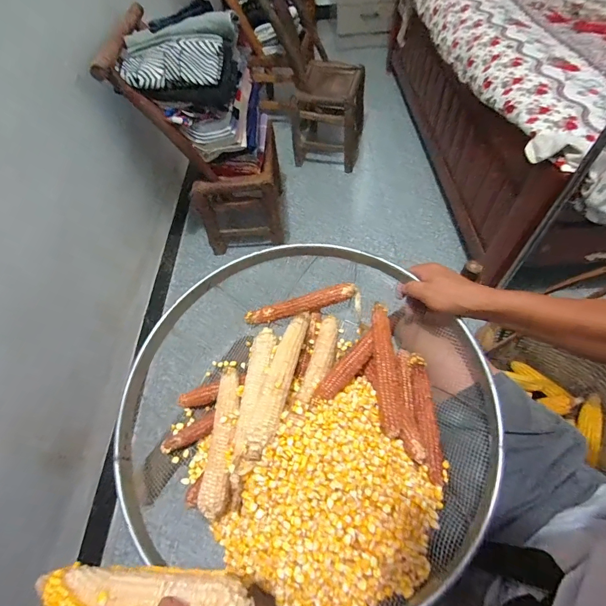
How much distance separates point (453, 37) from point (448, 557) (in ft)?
4.68

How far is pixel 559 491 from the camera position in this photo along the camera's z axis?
413 mm

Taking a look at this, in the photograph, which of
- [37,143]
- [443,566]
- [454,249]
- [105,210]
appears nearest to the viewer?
[443,566]

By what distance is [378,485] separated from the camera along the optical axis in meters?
0.42

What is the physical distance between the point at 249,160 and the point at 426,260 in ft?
2.23

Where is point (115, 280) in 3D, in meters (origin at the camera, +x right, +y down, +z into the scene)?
(-0.506, -0.061, 0.920)

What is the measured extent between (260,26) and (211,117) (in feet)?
2.70

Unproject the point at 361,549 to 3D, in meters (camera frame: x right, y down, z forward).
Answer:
(0.068, 0.286, 0.395)

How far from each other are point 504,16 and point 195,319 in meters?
1.40

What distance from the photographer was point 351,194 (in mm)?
1337

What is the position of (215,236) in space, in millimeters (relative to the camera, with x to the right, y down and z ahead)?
(-313, -238, 1218)

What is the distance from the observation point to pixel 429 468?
44.8 cm

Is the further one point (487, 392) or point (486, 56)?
point (486, 56)

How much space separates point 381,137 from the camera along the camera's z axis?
1602 millimetres

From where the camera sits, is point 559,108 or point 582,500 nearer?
point 582,500

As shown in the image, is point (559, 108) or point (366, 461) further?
point (559, 108)

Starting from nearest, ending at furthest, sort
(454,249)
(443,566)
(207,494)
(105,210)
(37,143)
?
(443,566) → (207,494) → (37,143) → (105,210) → (454,249)

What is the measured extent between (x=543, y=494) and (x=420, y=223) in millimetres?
1024

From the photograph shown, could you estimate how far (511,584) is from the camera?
0.33m

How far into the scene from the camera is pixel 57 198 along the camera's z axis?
80.0cm

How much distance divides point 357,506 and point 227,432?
0.644 feet

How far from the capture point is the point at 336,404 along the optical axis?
47.6 cm

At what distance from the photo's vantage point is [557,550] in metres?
0.37
